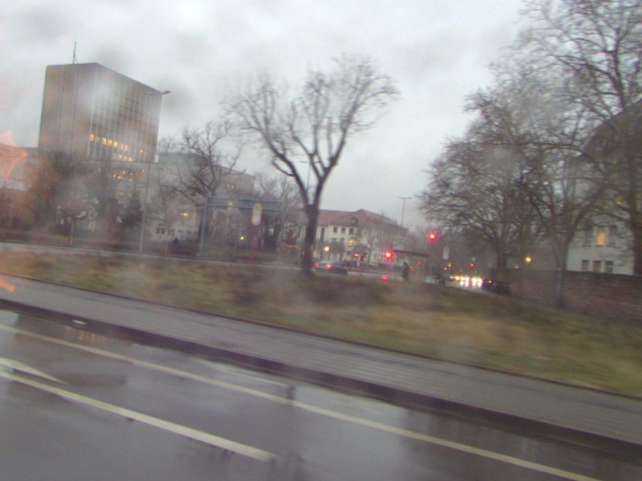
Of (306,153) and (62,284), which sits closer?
(62,284)

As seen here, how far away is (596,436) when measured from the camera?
25.2 ft

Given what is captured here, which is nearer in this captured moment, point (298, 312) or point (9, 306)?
point (9, 306)

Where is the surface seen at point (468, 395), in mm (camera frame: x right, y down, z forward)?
(1926, 1978, 8842)

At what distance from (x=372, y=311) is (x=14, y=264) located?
10.5 meters

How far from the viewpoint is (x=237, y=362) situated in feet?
30.7

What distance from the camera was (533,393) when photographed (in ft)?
31.3

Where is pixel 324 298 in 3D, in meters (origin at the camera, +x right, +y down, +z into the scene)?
(0.06, 1.46, 16.84)

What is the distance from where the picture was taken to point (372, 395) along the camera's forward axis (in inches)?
337

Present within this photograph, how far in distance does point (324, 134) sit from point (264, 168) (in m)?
3.82

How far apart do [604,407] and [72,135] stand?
14.1 m

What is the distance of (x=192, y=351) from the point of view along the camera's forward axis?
9801 mm

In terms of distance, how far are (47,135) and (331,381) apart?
1195 cm

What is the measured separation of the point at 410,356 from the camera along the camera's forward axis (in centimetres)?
1131

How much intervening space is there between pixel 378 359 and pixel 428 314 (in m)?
6.95

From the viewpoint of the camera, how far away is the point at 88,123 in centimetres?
1735

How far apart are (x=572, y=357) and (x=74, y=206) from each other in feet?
180

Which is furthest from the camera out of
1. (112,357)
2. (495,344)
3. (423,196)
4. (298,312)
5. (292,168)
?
(423,196)

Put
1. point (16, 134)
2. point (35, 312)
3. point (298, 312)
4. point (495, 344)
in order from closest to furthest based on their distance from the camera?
point (35, 312) → point (495, 344) → point (298, 312) → point (16, 134)

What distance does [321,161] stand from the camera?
106 feet

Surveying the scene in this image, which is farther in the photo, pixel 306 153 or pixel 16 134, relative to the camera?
pixel 306 153

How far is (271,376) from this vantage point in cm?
889

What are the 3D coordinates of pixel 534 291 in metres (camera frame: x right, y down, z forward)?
(14.99, 3.57, 48.53)
